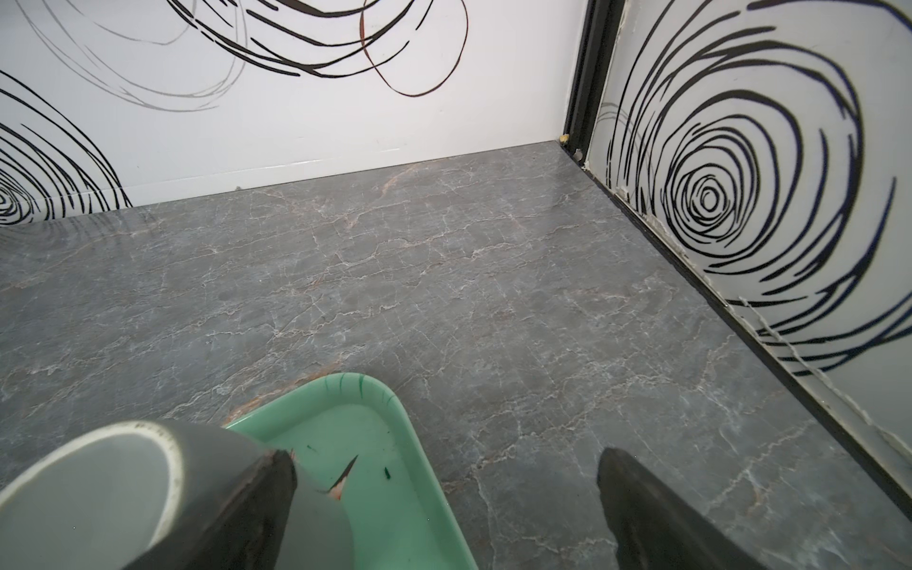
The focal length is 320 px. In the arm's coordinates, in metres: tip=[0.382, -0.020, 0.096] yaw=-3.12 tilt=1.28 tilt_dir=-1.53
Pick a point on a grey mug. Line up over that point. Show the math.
Grey mug: pixel (99, 488)
Going straight down, the gripper lands at: (454, 521)
Error right in the image ≈ -0.093 m
Error up in the image ≈ -0.006 m, after correcting for the viewing angle (in raw pixels, the point is above the landing spot)
Image right, in the arm's axes = (cos(yaw), sin(yaw)) = (cos(-3.12), sin(-3.12)) = (-1.000, -0.022)
Image up, in the arm's axes = (-sin(yaw), cos(yaw)) = (0.022, -1.000)
Move = error right * image right + error up * image up = -0.093 * (-1.000, -0.022) + (-0.006) * (0.022, -1.000) = (0.093, 0.008) m
Target = tip + move = (0.382, -0.020) + (0.093, 0.008) = (0.475, -0.012) m
Length of the move = sqrt(0.093^2 + 0.008^2) = 0.093 m
Lined up already (within 0.02 m)? 0.093 >= 0.02, so no
